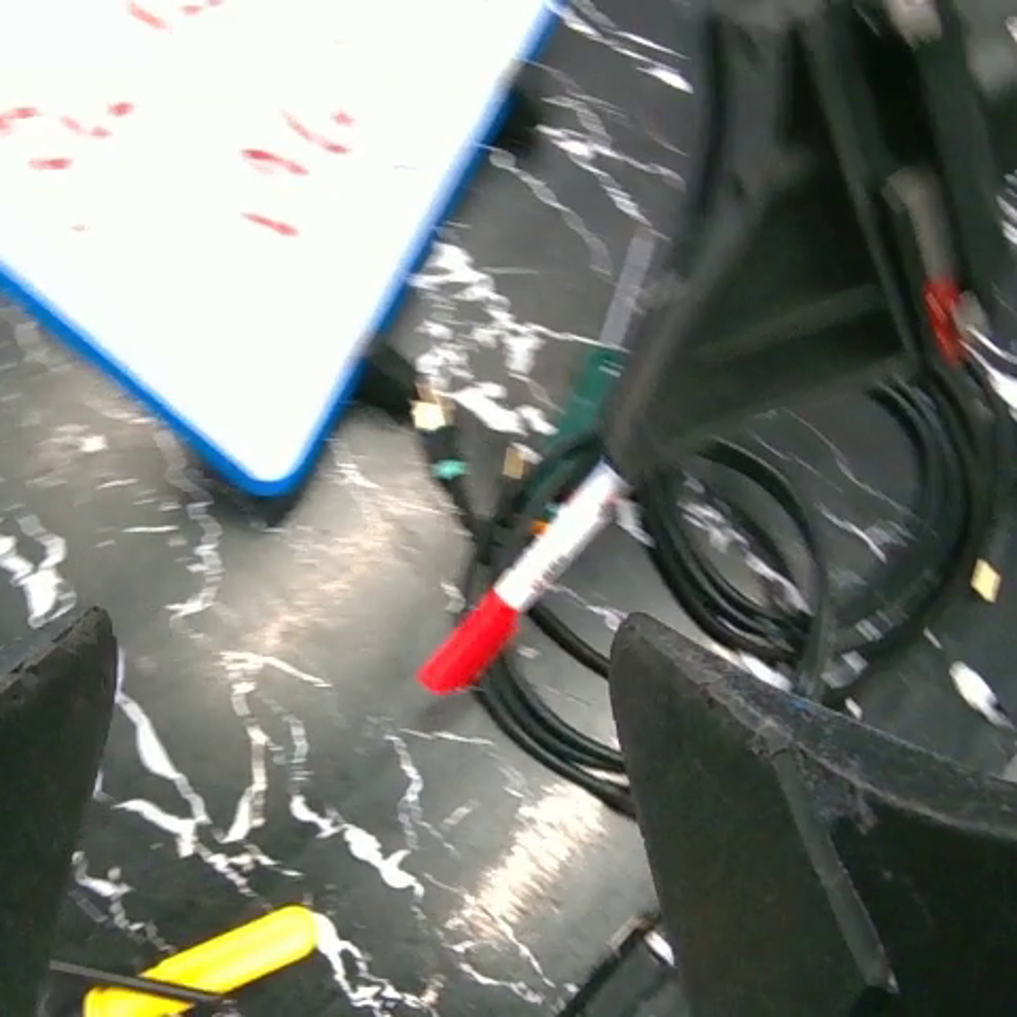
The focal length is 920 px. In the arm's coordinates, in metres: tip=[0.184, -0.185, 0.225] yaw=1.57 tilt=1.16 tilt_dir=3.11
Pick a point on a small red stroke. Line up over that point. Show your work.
Small red stroke: at (261, 159)
Spot straight below the gripper: (335, 718)
Gap right in the picture ≈ -0.029 m
Gap up in the picture ≈ 0.181 m
Picture right, in the arm's axes = (cos(yaw), sin(yaw)) = (cos(1.57), sin(1.57)) = (0.001, 1.000)
Picture up, in the arm's axes = (-sin(yaw), cos(yaw)) = (-1.000, 0.001)
Move = gap right × picture right + gap up × picture up = -0.029 × (0.001, 1.000) + 0.181 × (-1.000, 0.001) = (-0.181, -0.029) m
New position = tip + move = (0.184, -0.185) + (-0.181, -0.029) = (0.003, -0.214) m
Distance to move = √((-0.181)² + (-0.029)²) = 0.183 m
Lined up to begin with (within 0.02 m)? 0.183 ≥ 0.02, so no
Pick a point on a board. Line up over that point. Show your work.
Board: at (187, 164)
Spot straight below the gripper: (335, 718)
Gap right in the picture ≈ -0.051 m
Gap up in the picture ≈ 0.164 m
Picture right, in the arm's axes = (cos(yaw), sin(yaw)) = (cos(1.57), sin(1.57)) = (0.001, 1.000)
Picture up, in the arm's axes = (-sin(yaw), cos(yaw)) = (-1.000, 0.001)
Move = gap right × picture right + gap up × picture up = -0.051 × (0.001, 1.000) + 0.164 × (-1.000, 0.001) = (-0.164, -0.051) m
New position = tip + move = (0.184, -0.185) + (-0.164, -0.051) = (0.020, -0.236) m
Distance to move = √((-0.164)² + (-0.051)²) = 0.172 m
Lined up to begin with (within 0.02 m)? 0.172 ≥ 0.02, so no
